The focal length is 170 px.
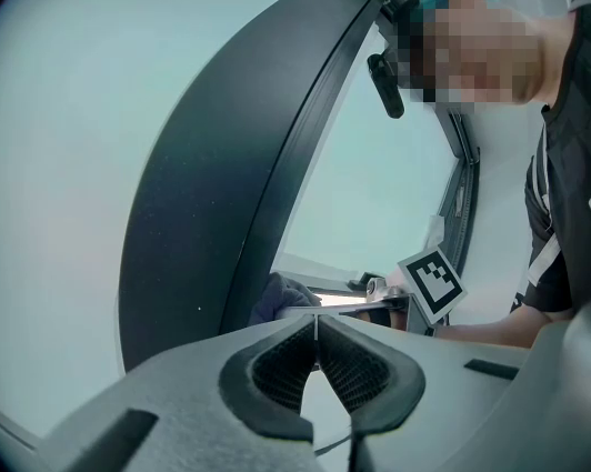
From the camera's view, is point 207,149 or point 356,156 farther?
point 356,156

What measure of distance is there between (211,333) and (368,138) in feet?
1.587

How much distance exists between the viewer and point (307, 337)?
93 mm

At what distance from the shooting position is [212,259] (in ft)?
0.351

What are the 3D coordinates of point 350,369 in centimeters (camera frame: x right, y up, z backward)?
(2.7, -7.0, -7.1)

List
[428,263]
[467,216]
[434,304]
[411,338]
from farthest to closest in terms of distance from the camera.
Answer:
1. [467,216]
2. [428,263]
3. [434,304]
4. [411,338]

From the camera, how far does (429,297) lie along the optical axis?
0.391ft

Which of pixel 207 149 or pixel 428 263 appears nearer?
pixel 207 149

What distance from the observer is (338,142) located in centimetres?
34.4

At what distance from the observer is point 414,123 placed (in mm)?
412

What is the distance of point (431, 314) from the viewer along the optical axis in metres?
0.110

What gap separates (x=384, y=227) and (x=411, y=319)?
0.432 m

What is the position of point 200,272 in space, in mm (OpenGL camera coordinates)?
(-63, -24, -104)

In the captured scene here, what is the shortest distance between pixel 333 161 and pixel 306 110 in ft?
0.763

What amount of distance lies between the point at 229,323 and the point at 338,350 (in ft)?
0.340

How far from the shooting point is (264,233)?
147 mm

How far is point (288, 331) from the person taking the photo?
8.5 cm

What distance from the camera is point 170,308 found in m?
0.098

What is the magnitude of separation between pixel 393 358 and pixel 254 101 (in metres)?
0.166

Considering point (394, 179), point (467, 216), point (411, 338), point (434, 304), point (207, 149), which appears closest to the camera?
point (411, 338)

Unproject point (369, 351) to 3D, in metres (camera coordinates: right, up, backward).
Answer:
(0.031, -0.052, -0.061)

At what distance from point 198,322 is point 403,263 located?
18.2 cm

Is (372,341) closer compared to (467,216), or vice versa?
(372,341)
